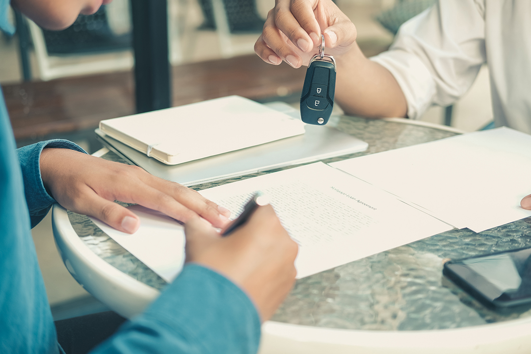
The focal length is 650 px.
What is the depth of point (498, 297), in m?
0.469
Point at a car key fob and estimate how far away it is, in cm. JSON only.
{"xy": [318, 88], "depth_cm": 69.4}
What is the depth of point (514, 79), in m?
0.886
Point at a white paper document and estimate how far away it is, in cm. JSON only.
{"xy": [303, 213], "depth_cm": 57.4}
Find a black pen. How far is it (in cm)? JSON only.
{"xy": [247, 212], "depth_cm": 46.4}
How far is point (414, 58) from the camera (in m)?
0.922
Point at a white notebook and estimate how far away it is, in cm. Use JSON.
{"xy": [201, 129], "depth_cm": 72.9}
